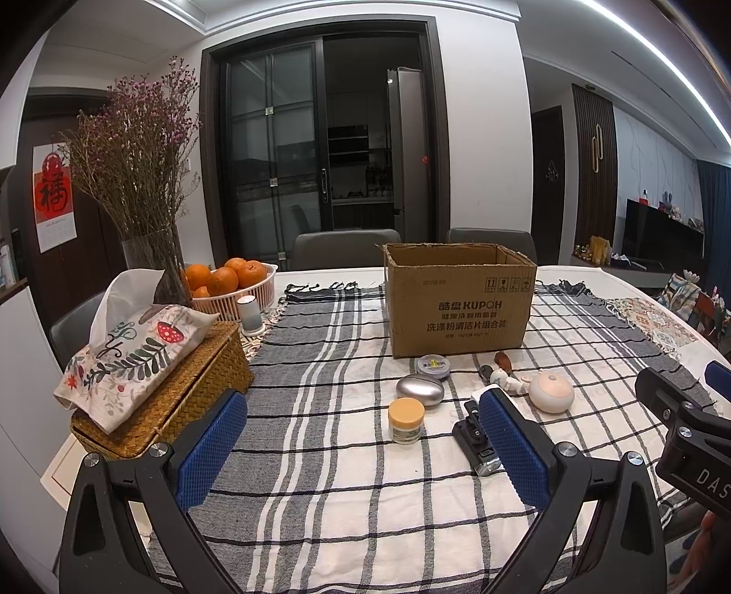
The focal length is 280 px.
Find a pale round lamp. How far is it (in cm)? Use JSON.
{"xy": [551, 393], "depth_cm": 29.1}
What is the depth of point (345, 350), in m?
0.471
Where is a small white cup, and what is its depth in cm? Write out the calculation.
Location: (250, 314)
Endpoints: (245, 295), (255, 335)
Size in the image = √((255 − 245)² + (335 − 295)²) = 41 px
Actual size ≈ 8.1 cm
Distance = focal length × actual size ÷ size in the image = 280 × 8.1 ÷ 41 = 55.3 cm
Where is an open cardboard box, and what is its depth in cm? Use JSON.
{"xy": [459, 302], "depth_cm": 39.0}
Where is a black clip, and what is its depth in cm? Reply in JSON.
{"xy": [475, 441], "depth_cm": 25.5}
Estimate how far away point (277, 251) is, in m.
1.829
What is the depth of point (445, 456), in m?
0.267
